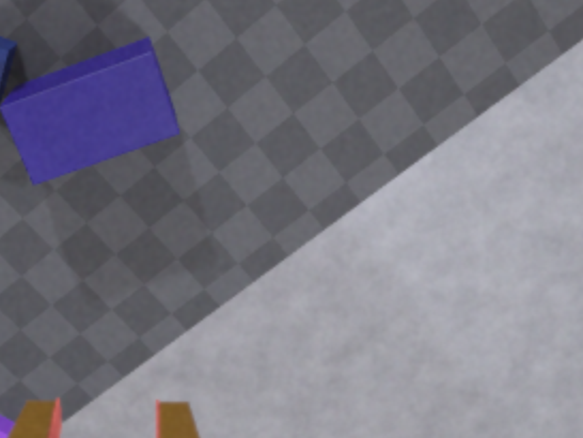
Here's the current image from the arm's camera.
Could you check which is nearer to the camera, the spot at (216, 88) or the spot at (16, 107)? Answer: spot at (16, 107)
Which is the more distant of the block at (90, 112) and the spot at (340, 323)? Answer: spot at (340, 323)
Taking the spot at (310, 101) as the reference, how far behind it is the spot at (338, 319) in depth, in inches? Leave out the unit. Answer: 41.2
At what distance from the camera does the spot at (357, 180) appear, in inches? Leave out the unit. Answer: 19.5
Report the point-to-point distance between the spot at (357, 180) and the block at (90, 112). (in inches) Leave out the unit. Answer: 7.2
